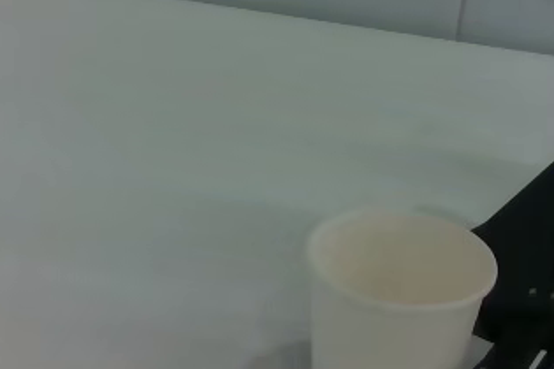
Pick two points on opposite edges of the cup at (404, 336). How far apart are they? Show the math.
Real span ≈ 6.0 cm
Opposite edges: (312, 336), (470, 336)
Apparent span = 470 − 312 = 158 px
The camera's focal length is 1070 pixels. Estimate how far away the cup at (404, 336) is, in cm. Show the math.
Depth = focal length × real span ÷ apparent span = 1070 × 6.0 ÷ 158 = 40.6 cm
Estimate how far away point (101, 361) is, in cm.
46.1
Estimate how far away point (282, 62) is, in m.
0.786
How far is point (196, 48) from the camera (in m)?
0.795
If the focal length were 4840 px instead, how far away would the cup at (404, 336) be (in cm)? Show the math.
Depth = focal length × real span ÷ apparent span = 4840 × 6.0 ÷ 158 = 183.8 cm
